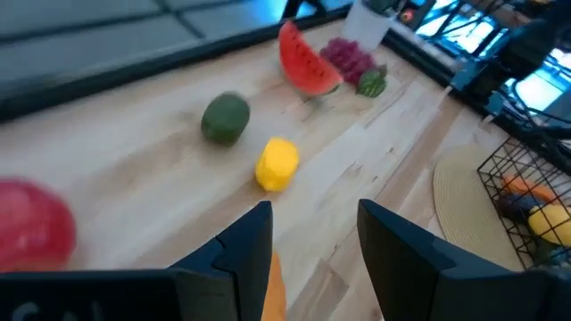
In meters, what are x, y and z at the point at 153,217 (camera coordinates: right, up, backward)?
(-0.131, -0.052, -0.281)

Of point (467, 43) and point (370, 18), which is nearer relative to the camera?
point (370, 18)

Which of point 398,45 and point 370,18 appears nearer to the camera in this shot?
point 370,18

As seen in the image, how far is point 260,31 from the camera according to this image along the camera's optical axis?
1.737ft

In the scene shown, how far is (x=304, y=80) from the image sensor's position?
458 millimetres

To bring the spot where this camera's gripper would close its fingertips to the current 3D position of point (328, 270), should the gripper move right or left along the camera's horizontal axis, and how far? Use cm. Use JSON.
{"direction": "right", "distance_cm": 3.3}

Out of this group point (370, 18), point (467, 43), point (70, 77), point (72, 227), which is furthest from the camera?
point (467, 43)

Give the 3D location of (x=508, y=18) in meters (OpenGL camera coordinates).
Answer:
(1.259, 0.830, -1.629)

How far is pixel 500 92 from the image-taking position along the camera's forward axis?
0.649 meters

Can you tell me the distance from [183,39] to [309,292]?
2.011 m

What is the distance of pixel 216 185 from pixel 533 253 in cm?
45.6

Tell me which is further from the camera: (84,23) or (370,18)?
(84,23)

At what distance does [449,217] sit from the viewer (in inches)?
16.17

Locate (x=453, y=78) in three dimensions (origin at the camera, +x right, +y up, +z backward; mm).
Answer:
(384, 197, -665)

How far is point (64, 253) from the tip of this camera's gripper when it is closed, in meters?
0.201

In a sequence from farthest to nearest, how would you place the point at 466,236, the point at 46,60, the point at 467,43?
the point at 467,43 → the point at 46,60 → the point at 466,236

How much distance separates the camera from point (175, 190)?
1.000 ft

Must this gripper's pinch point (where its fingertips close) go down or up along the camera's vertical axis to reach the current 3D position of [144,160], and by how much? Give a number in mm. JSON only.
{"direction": "up", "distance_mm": 22}

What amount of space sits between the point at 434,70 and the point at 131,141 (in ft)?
2.164

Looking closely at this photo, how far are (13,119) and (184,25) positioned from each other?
200.0cm

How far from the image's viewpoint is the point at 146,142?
0.328 m

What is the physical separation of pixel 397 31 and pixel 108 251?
0.802 metres

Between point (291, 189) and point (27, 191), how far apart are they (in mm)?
242

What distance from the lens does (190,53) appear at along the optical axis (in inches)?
16.85

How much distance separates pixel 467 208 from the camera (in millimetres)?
434

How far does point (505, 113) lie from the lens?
25.01 inches

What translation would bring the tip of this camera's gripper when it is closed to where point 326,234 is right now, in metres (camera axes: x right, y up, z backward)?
(0.034, -0.062, -0.222)
